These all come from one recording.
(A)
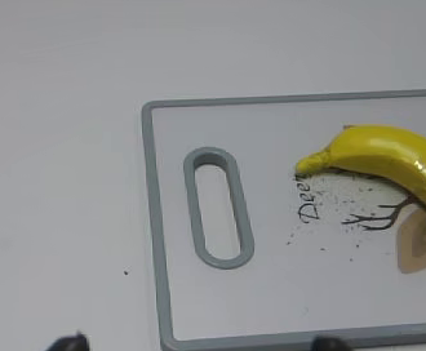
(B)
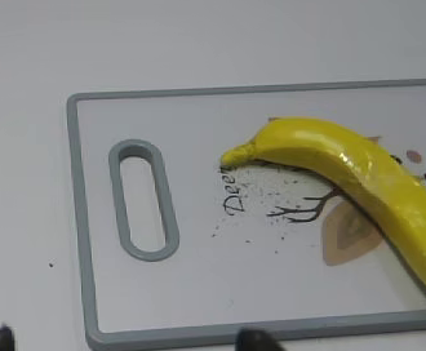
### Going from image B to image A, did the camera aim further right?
no

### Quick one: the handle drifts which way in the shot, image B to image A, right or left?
right

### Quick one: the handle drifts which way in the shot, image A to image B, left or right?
left

